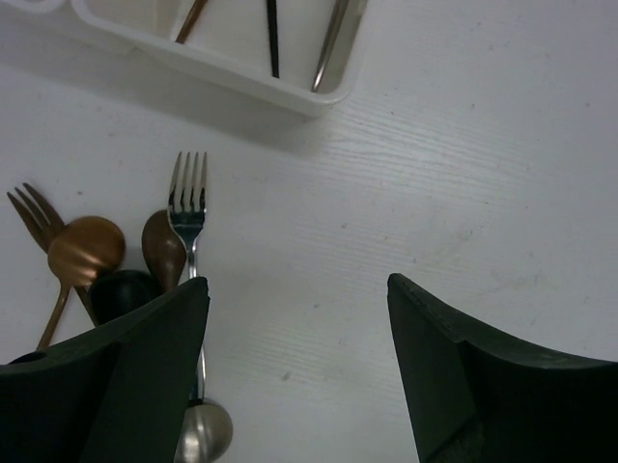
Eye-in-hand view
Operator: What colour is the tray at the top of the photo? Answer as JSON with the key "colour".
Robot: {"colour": "white"}
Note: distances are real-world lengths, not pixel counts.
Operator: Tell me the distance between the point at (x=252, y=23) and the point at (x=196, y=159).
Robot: 10.4 cm
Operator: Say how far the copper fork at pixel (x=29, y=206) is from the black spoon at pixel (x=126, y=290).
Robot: 10.0 cm
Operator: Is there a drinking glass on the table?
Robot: No, there is no drinking glass on the table.
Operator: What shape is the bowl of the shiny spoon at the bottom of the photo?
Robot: It is a rounded oval.
